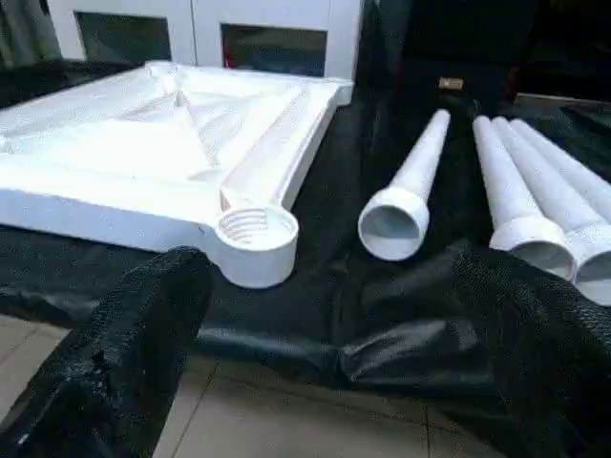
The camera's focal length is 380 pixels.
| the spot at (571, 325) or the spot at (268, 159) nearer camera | spot at (571, 325) |
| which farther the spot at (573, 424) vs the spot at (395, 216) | spot at (395, 216) |
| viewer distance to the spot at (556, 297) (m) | 0.07 |
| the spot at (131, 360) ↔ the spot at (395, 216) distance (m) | 0.29 |
